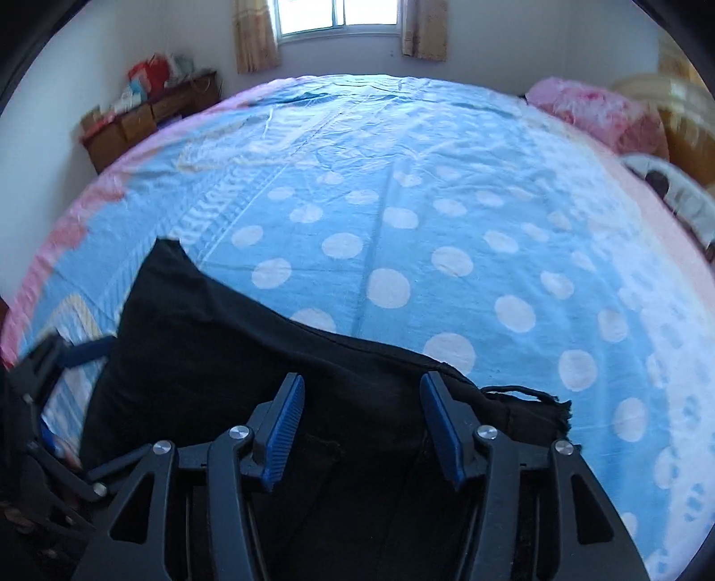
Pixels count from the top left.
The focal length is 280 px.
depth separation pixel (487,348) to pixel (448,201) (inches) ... 4
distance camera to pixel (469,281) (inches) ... 7
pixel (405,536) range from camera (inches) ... 3
